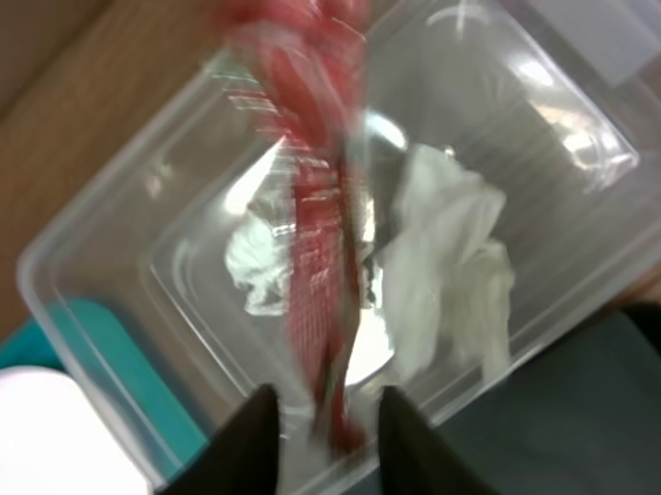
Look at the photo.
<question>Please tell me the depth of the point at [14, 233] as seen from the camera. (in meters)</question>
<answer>0.353m.</answer>
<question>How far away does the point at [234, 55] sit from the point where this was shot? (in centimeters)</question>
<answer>Its depth is about 21.1cm.</answer>
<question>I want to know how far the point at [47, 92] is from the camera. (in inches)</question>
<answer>Estimated at 13.7in.</answer>
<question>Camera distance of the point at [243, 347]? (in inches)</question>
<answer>12.3in.</answer>
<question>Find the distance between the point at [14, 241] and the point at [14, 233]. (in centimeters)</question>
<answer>I'd say 0.7cm.</answer>
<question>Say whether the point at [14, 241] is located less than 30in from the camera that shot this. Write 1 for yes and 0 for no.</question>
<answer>1</answer>
